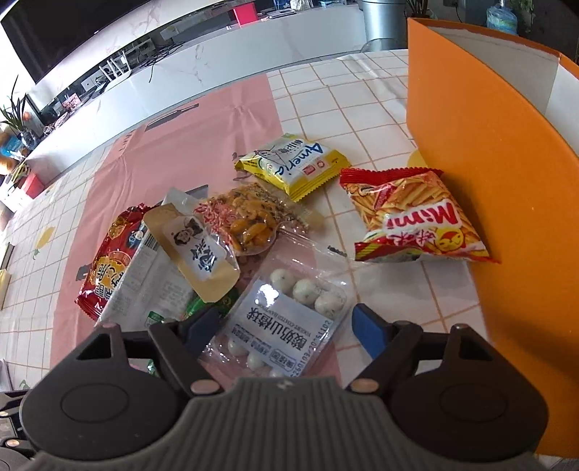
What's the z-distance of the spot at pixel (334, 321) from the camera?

148 millimetres

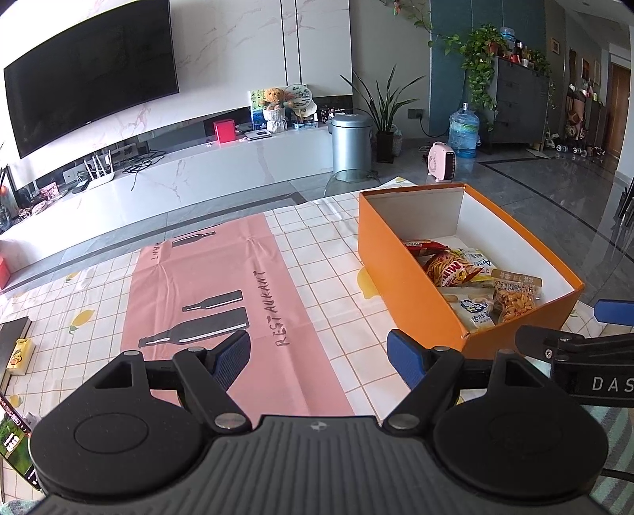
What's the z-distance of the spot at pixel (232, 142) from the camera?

1658 millimetres

